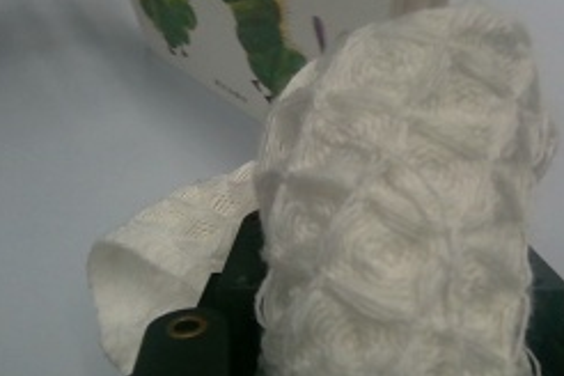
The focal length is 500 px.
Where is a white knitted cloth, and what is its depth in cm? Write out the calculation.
Location: (409, 145)
Endpoints: (267, 247), (526, 247)
Apparent size = 526 - 267 = 259 px
True size ~ 3.8 cm
Depth = focal length * true size / apparent size = 500 * 3.8 / 259 = 7.3 cm
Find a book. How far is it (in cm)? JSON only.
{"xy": [246, 3], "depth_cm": 21.4}
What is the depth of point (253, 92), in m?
0.258
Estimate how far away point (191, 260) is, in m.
0.124
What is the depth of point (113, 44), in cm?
31.6
